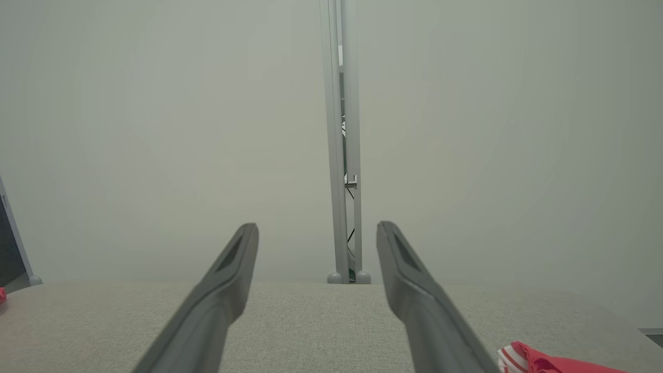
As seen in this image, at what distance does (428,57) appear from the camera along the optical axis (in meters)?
0.668

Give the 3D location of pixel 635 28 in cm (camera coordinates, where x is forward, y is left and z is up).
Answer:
(60.9, -63.6, 33.0)

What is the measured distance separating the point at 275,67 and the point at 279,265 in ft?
1.680

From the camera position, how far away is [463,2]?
637 mm

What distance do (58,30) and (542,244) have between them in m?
1.315

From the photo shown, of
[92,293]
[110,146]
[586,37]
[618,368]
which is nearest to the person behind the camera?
[618,368]

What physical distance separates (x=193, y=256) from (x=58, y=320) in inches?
15.94

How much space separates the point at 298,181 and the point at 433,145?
0.336 metres

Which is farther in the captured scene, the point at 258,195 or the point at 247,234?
the point at 258,195

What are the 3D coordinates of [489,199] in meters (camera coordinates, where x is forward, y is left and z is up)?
(0.718, -0.372, -0.030)

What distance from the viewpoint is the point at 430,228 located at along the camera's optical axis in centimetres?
75.0

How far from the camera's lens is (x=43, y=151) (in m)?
0.761

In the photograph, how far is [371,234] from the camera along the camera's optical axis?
0.771 m

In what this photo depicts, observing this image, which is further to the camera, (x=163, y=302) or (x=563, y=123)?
(x=563, y=123)

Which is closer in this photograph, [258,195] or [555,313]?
[555,313]

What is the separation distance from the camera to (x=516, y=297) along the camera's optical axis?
45.2cm

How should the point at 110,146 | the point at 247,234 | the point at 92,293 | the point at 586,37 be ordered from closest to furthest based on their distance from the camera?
the point at 247,234 → the point at 92,293 → the point at 586,37 → the point at 110,146

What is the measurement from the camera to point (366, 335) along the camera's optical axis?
14.15 inches

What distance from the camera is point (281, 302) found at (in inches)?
17.49

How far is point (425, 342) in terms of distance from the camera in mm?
69

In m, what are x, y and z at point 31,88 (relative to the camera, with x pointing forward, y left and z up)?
(0.715, 0.816, 0.268)

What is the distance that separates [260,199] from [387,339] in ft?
1.657

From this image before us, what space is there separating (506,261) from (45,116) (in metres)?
1.270
